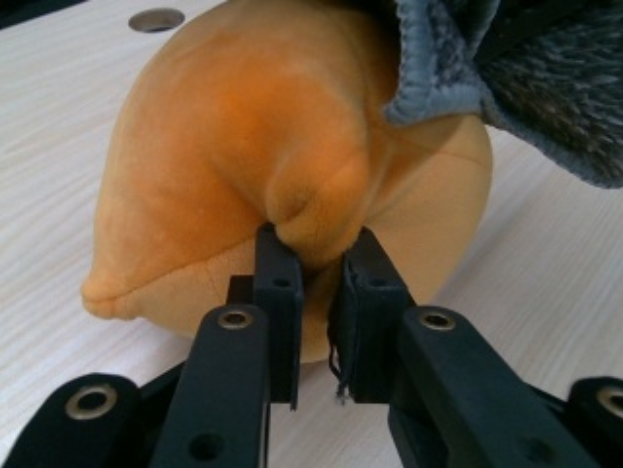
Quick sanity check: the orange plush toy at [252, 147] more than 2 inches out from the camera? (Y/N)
Y
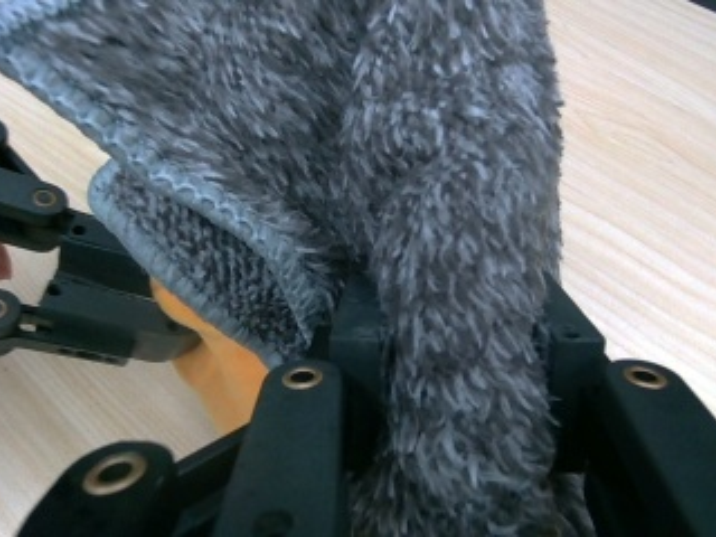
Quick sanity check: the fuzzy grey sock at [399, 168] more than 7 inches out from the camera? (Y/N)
N
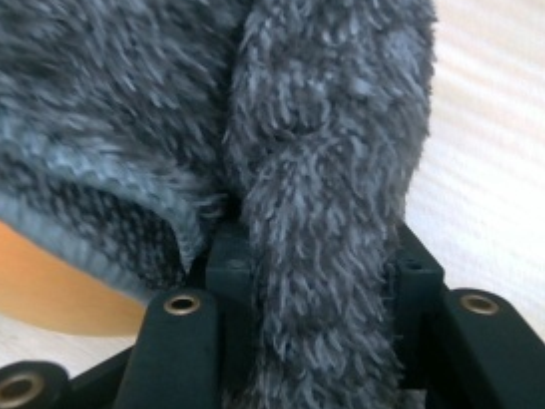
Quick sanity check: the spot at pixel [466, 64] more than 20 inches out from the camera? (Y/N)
N
